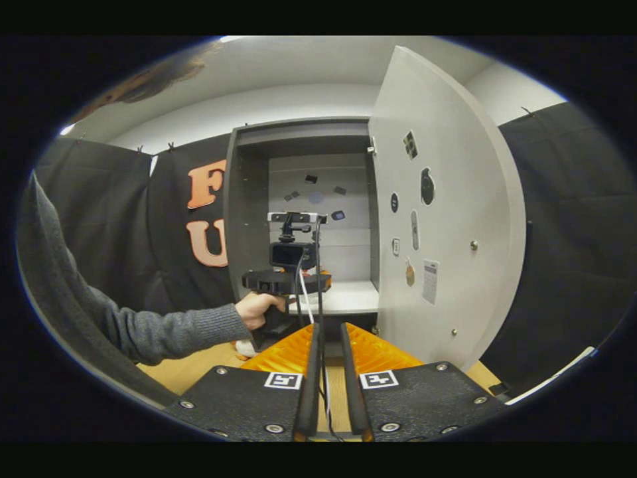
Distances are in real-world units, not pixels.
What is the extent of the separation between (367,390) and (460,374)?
38 mm

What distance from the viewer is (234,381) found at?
0.063 m

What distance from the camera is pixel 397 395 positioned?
0.048 metres

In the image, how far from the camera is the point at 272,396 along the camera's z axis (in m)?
0.056

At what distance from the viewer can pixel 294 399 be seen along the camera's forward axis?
55mm

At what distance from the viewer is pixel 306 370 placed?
8.3 cm

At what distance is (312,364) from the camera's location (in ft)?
0.288

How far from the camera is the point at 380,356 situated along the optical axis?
86 mm

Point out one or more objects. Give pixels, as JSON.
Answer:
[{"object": "cabinet", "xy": [246, 199]}, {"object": "grey sleeve", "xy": [166, 332]}]

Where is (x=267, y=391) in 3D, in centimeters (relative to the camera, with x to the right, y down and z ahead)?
(-2.0, 6.6, 5.9)

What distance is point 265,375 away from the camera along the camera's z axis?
7.0 cm

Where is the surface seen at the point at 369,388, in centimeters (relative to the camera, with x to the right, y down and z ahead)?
(1.7, 6.0, 5.6)
